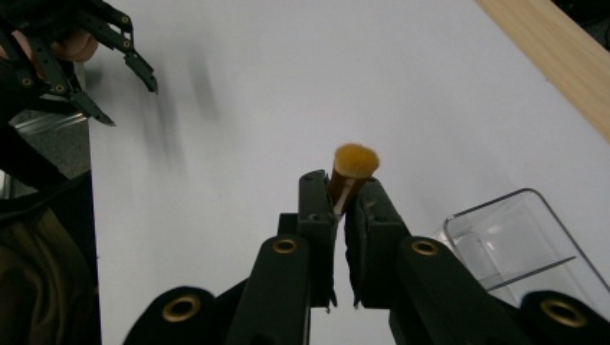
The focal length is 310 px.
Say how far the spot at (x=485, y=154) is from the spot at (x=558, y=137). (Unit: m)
Around 0.073 m.
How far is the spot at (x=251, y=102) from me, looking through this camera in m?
Around 0.371 m.
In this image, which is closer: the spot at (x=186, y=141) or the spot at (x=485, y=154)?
The spot at (x=485, y=154).
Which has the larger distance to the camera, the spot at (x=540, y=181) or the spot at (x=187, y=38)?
The spot at (x=187, y=38).
